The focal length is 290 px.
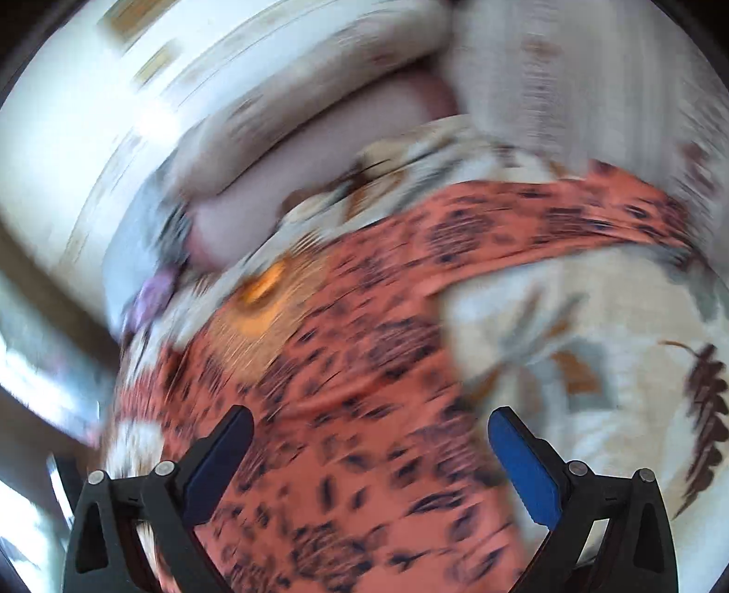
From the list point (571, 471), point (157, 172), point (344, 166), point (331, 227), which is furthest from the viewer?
point (157, 172)

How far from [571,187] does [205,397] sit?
1.771ft

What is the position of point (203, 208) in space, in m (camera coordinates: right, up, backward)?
(-0.416, 0.237, -0.632)

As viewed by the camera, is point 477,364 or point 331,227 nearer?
point 477,364

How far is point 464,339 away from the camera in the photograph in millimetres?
223

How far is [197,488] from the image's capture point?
0.193ft

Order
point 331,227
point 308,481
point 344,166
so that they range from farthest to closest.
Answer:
point 344,166 → point 331,227 → point 308,481

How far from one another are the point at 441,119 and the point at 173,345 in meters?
0.694

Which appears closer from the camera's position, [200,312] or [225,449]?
[225,449]

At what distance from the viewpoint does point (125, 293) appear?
70.6 cm

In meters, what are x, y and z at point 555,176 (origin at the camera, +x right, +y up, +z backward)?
(0.251, 0.166, -0.292)

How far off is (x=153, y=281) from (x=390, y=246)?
2.236 feet

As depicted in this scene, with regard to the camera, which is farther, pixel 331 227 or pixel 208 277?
pixel 208 277

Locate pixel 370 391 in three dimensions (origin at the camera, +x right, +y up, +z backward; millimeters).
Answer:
(4, -75, -216)

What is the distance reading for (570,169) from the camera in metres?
0.289

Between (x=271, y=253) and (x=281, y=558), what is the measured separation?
48.7cm

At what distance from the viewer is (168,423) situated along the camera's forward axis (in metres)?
0.329

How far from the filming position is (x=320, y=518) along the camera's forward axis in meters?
0.164

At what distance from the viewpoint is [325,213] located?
0.514m

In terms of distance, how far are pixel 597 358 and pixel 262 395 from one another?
303 mm

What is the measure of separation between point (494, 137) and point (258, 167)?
19.81 inches

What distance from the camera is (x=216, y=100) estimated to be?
64.7 cm

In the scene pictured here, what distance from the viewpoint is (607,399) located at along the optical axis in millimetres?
132
